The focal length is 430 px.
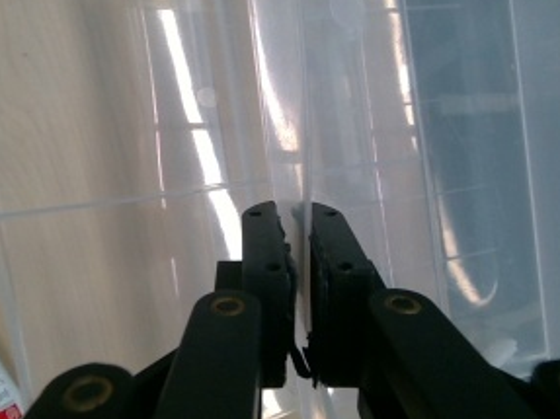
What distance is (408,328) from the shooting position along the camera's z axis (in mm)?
69

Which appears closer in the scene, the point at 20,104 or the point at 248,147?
the point at 20,104

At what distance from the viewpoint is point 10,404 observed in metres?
0.217

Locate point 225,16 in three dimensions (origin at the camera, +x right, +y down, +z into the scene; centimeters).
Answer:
(-3.8, -13.5, 29.3)

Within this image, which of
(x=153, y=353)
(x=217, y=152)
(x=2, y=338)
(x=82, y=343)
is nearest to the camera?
(x=2, y=338)

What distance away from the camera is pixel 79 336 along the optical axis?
0.244m

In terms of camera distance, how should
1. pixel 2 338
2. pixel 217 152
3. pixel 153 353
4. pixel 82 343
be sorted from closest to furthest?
pixel 2 338 → pixel 82 343 → pixel 153 353 → pixel 217 152

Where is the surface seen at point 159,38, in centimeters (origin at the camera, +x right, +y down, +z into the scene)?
(-7.9, -11.2, 26.9)

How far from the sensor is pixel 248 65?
0.986 ft

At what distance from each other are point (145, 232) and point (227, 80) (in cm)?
11.8

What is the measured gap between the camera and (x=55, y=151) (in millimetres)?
238

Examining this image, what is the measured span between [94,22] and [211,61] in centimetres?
7.7

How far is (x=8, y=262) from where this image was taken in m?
0.226

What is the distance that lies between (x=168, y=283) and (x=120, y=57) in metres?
0.146

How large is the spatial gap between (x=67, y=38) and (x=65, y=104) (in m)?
0.040

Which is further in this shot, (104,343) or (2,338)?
(104,343)

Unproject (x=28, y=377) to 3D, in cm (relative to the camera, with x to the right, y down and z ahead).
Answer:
(-14.3, 9.5, 23.0)

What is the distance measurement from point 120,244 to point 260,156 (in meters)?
0.114

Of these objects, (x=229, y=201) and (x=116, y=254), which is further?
(x=229, y=201)

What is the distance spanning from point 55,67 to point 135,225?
0.342ft

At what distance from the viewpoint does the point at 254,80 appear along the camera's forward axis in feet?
0.971

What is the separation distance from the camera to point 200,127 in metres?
0.282

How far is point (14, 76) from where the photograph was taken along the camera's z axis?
22.8cm
